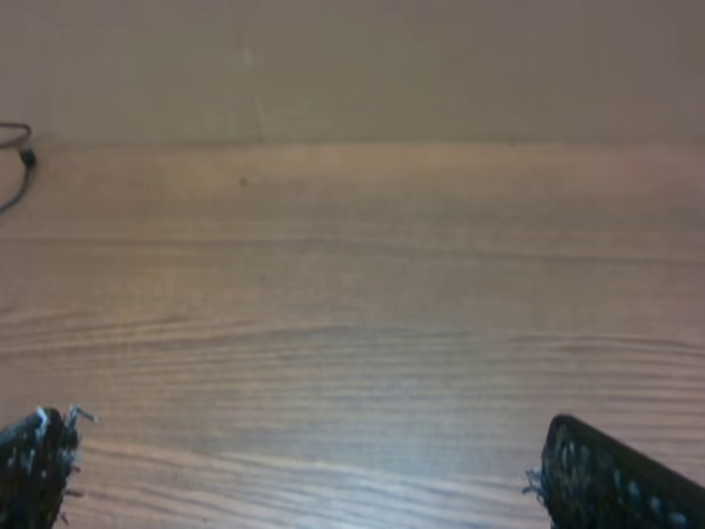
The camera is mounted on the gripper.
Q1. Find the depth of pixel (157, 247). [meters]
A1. I'd estimate 0.496 m.

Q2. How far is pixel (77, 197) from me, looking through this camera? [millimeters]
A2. 552 mm or so.

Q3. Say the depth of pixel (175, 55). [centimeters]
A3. Its depth is about 50.8 cm.

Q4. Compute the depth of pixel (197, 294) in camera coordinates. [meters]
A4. That's 0.457 m.

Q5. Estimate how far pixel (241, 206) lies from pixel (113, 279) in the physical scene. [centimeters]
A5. It comes to 15.5 cm.

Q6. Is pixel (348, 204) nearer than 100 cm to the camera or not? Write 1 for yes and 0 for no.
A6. 1

